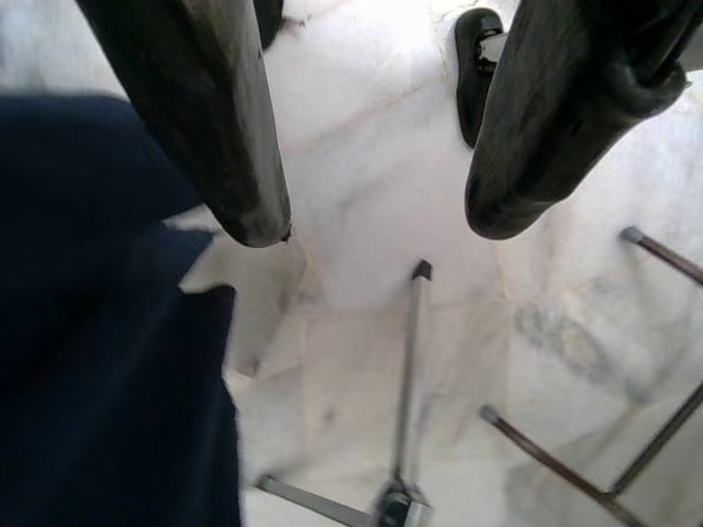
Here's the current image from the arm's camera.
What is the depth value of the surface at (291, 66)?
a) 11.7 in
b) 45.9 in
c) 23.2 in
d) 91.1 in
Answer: c
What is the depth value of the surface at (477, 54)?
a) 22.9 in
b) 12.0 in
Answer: a
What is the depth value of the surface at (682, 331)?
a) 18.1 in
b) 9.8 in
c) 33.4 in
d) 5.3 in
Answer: c
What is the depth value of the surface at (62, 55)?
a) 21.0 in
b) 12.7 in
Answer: a
